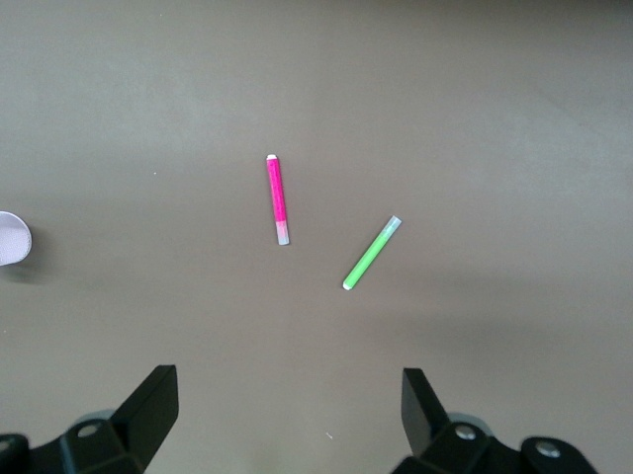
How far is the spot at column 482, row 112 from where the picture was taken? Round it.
Approximately 21 inches.
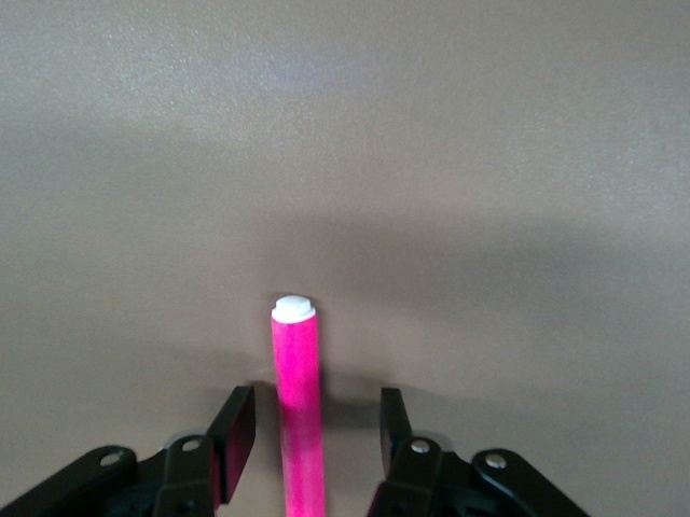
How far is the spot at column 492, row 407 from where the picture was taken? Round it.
Approximately 6 inches.
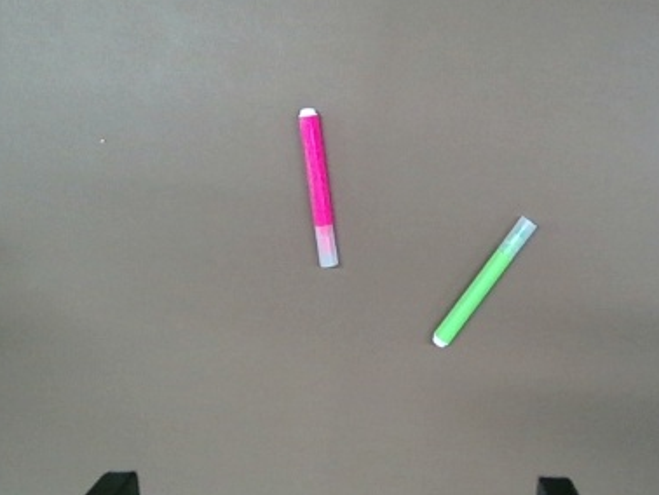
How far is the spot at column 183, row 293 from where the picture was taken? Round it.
Approximately 24 inches.
